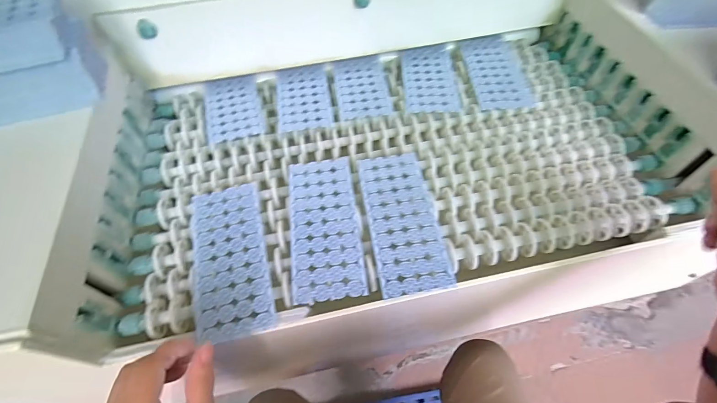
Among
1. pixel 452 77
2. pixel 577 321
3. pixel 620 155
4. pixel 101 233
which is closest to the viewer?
pixel 101 233

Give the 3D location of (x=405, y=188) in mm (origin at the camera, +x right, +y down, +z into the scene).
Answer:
(59, -16, 444)

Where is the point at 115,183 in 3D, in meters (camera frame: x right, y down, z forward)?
(-0.295, -0.022, 0.426)

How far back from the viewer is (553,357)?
46.09 inches

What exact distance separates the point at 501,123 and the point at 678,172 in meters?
0.228

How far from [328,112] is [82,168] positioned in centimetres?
31.0

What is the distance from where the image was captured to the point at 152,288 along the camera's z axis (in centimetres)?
39.6

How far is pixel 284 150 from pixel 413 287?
261 mm

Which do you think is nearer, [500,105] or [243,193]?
[243,193]

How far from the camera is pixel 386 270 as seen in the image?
1.260 feet

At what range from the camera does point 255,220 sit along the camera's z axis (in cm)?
42.4

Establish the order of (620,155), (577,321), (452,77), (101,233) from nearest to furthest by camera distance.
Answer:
(101,233)
(620,155)
(452,77)
(577,321)

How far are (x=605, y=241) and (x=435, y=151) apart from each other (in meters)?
0.238

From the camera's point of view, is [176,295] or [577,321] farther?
[577,321]

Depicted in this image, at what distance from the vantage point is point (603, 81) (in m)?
0.541

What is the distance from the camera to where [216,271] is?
1.279 feet

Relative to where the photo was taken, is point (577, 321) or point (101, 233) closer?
point (101, 233)

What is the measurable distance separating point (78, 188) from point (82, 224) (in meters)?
0.039

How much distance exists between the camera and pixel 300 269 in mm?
388

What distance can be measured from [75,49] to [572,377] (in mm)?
1456

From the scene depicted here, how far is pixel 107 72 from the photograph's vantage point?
45.7 cm

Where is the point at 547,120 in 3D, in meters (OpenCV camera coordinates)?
(0.277, -0.118, 0.516)

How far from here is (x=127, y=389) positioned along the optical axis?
0.252 meters
